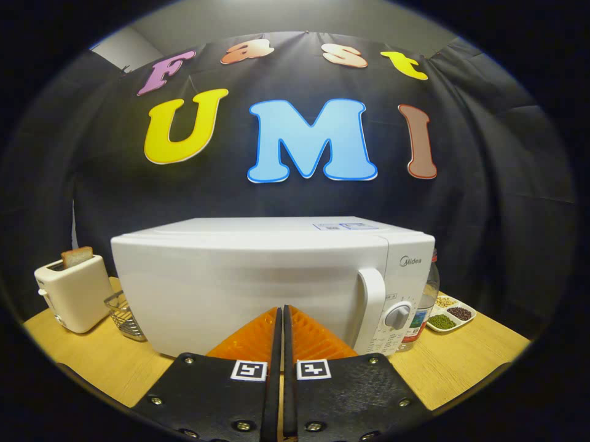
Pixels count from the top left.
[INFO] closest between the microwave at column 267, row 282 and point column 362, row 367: Point column 362, row 367.
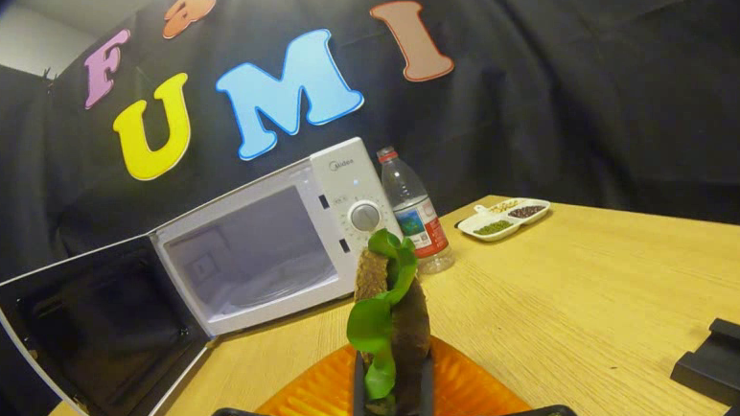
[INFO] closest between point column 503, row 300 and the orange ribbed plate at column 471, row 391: The orange ribbed plate at column 471, row 391.
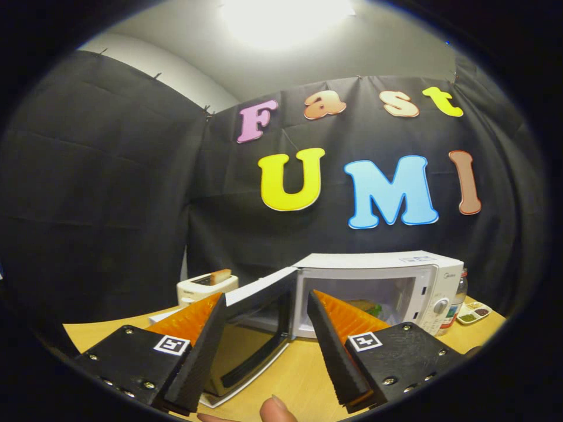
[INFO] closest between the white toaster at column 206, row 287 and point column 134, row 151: The white toaster at column 206, row 287.
